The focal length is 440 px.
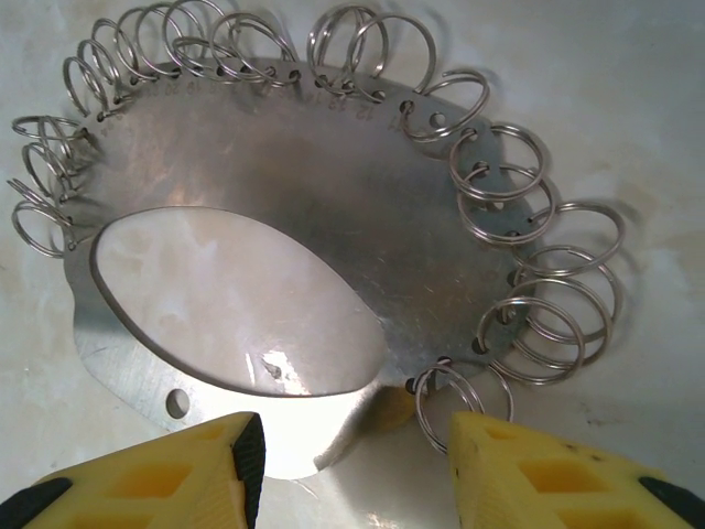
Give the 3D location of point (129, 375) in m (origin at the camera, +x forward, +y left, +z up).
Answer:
(0.145, 0.075, -0.036)

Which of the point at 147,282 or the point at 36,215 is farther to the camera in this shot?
the point at 36,215

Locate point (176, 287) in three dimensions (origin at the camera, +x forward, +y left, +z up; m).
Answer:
(0.142, 0.058, -0.006)

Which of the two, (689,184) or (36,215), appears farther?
(36,215)

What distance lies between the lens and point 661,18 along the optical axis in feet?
0.33

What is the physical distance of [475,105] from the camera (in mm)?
114

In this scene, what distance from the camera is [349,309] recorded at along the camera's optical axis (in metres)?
0.12

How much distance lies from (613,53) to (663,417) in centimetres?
8.5

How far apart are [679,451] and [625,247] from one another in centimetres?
4.5

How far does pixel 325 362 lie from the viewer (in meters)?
0.12

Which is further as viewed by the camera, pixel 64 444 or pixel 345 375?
pixel 64 444

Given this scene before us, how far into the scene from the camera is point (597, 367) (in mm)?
97

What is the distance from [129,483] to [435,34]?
0.415ft

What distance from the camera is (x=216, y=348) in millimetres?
134

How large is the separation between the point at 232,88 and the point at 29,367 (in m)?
0.13

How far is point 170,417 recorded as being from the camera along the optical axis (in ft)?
0.45

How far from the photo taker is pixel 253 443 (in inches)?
3.39
